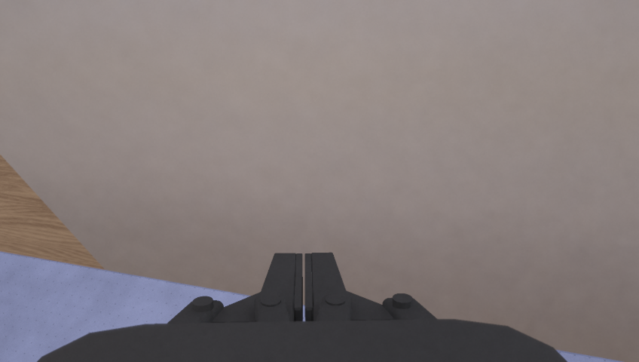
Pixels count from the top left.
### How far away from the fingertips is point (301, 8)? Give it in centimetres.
It's 43.9 centimetres.

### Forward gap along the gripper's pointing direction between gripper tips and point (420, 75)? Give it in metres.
Around 0.428 metres forward.

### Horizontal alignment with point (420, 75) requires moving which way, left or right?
Should be right.

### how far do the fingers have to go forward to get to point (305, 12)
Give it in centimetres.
42.5 centimetres more.

